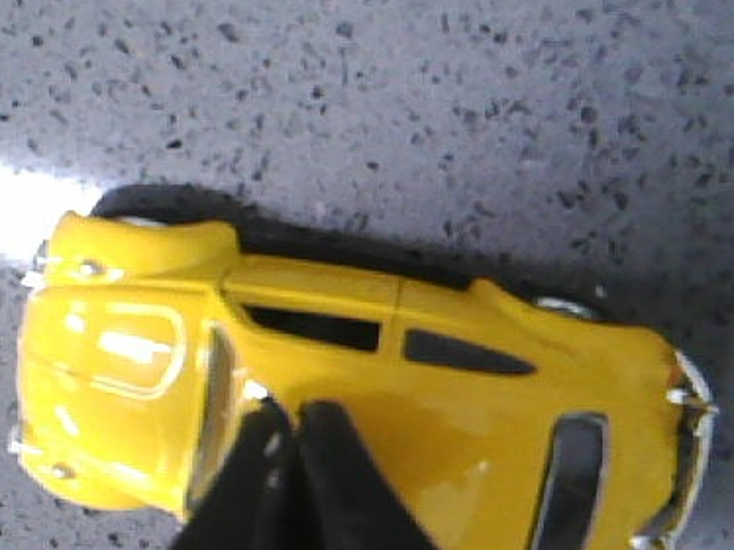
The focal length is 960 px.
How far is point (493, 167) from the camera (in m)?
0.153
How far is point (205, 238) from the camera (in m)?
0.142
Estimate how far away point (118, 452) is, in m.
0.137
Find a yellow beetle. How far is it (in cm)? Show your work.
Pixel: (540, 433)
Opposite edges: (22, 330), (698, 490)
Size in pixels = √((698 − 22)² + (490 − 330)²) = 695 px
Physical size ≈ 9.9 cm
Depth = focal length × physical size ÷ size in pixels = 960 × 9.9 ÷ 695 = 13.7 cm
